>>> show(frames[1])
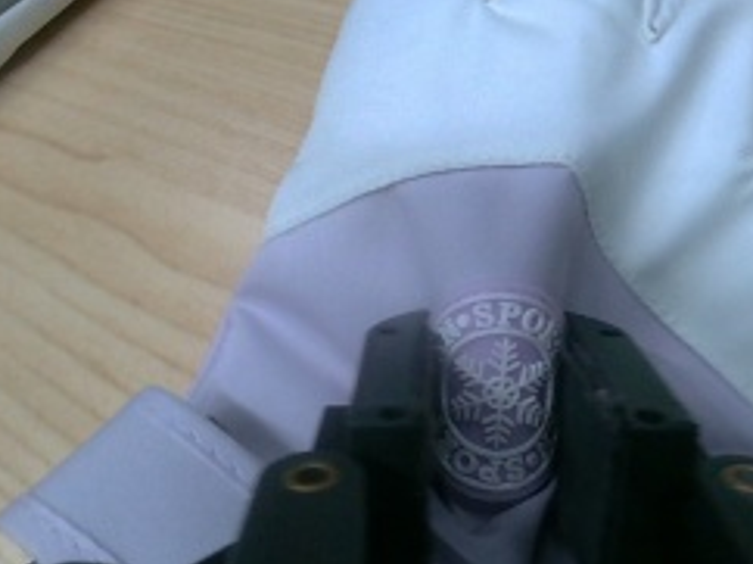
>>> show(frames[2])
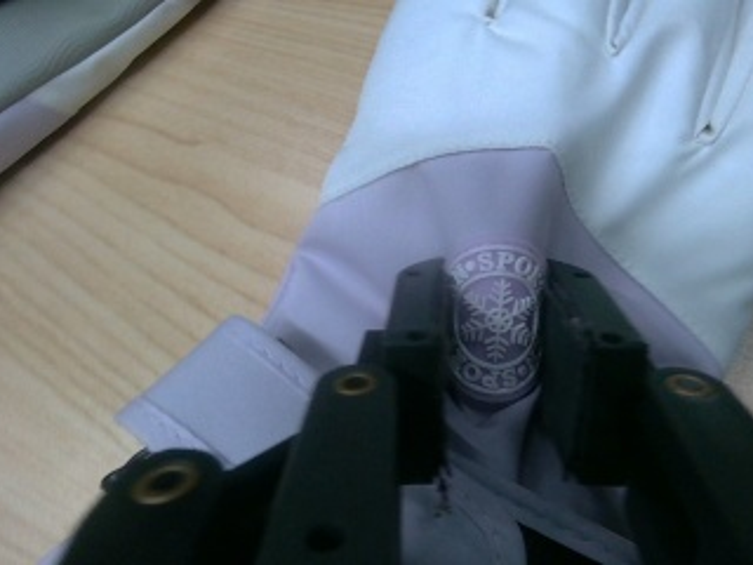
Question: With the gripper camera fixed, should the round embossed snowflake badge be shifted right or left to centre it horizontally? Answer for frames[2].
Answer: left

